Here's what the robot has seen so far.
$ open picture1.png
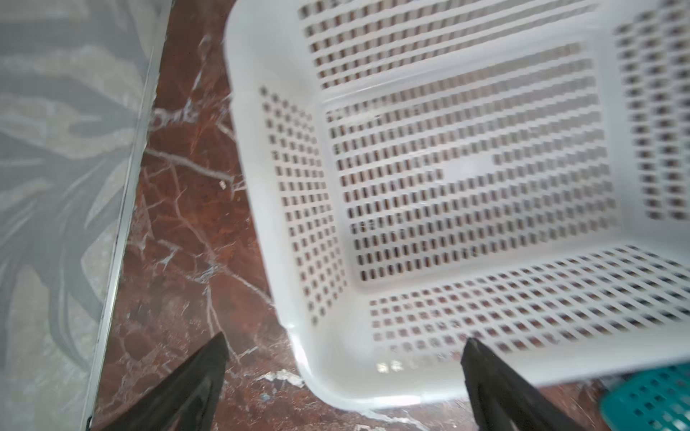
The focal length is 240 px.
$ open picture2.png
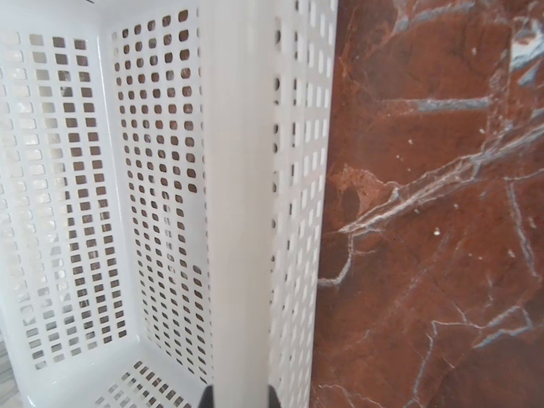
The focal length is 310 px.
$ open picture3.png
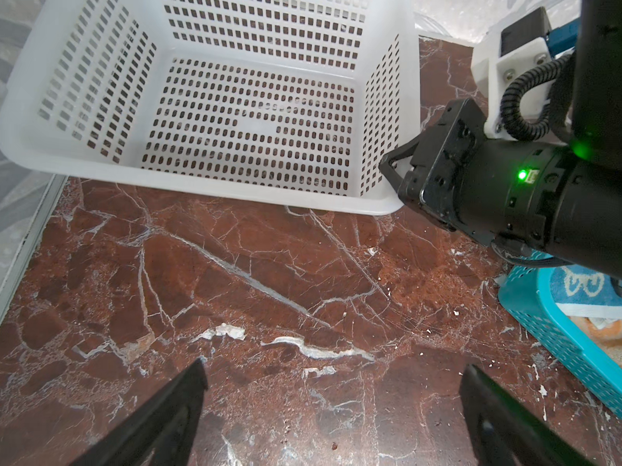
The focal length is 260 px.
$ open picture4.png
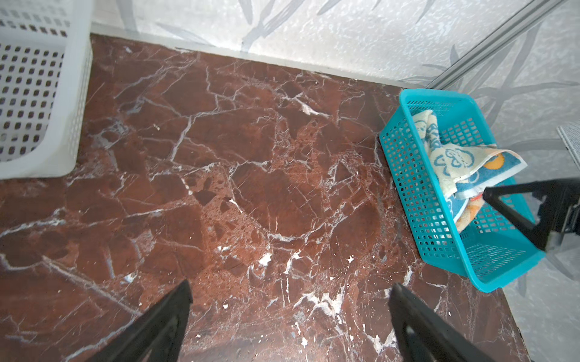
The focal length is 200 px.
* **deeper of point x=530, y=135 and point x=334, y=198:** point x=530, y=135
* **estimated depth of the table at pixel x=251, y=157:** 360 millimeters
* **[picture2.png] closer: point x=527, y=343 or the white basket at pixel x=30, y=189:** point x=527, y=343
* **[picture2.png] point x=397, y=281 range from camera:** 153 millimeters
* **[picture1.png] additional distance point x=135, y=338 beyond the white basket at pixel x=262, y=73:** 115 millimeters
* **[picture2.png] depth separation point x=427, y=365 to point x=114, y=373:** 115 millimeters
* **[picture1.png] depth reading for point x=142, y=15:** 290 millimeters
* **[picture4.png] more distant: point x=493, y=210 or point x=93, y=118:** point x=493, y=210
